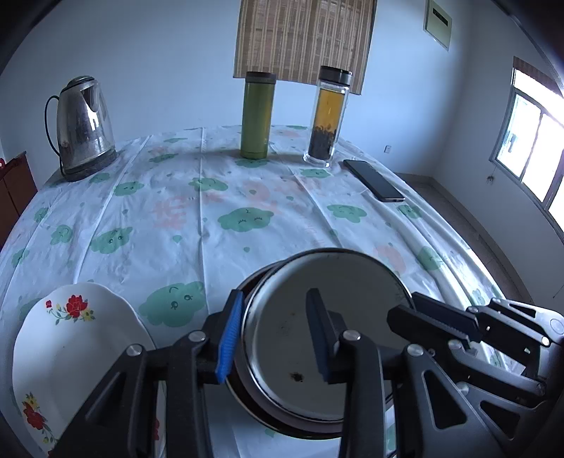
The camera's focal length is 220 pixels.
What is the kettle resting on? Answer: The cloth-covered table
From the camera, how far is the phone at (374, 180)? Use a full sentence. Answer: The distance from the camera to the phone at (374, 180) is 41.5 cm.
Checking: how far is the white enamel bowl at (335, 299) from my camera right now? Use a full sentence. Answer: The distance from the camera to the white enamel bowl at (335, 299) is 13.9 cm.
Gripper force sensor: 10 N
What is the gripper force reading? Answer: 10 N
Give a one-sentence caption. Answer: A black robotic gripper reaches into a white bowl on a table with a patterned cloth.
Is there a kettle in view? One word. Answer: Yes
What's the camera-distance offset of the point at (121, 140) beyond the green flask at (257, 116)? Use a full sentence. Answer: The camera's distance to the point at (121, 140) is greater than its distance to the green flask at (257, 116) by 91.6 cm.
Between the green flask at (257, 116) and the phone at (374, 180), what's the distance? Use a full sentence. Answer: The distance of the green flask at (257, 116) from the phone at (374, 180) is about 27.3 cm.
